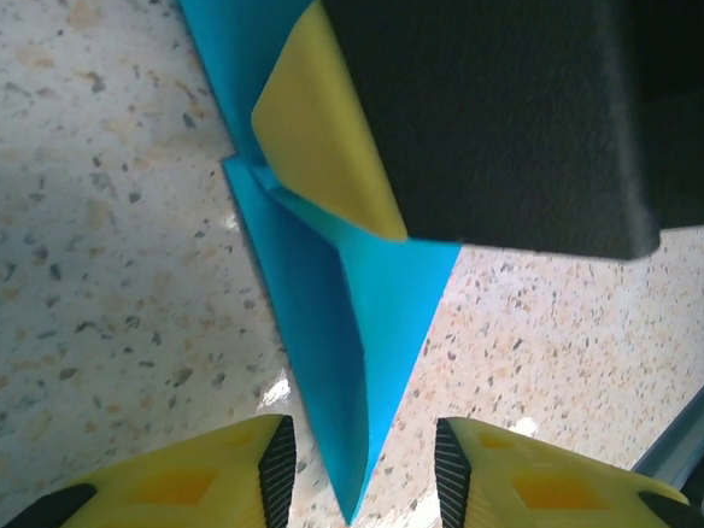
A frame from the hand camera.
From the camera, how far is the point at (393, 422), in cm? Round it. approx. 13 centimetres
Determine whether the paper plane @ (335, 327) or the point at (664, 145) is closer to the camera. the point at (664, 145)
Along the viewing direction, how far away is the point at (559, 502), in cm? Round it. approx. 7 centimetres
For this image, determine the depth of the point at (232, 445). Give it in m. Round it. approx. 0.08 metres
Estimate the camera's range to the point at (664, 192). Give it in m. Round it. approx. 0.06 metres
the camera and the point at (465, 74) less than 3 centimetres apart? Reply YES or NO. NO
